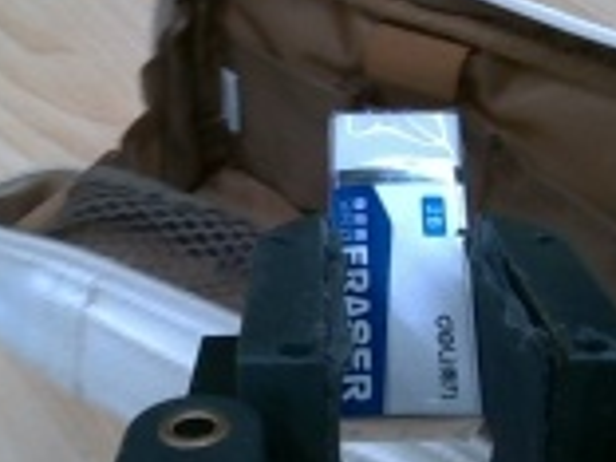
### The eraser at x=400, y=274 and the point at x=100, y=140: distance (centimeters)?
23 cm.

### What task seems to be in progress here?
Moving an eraser into or out of a pouch

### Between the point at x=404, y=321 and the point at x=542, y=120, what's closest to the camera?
The point at x=404, y=321.

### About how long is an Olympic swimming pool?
50 meters

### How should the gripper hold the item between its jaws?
Grip it gently but firmly by its sides so it doesn't slip or get crushed.

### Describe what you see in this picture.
A dark gripper holds a wrapped blue and white eraser in front of an open brown fabric case with a mesh pocket, on a light wooden surface.

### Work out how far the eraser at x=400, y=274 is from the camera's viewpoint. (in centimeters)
10 cm.

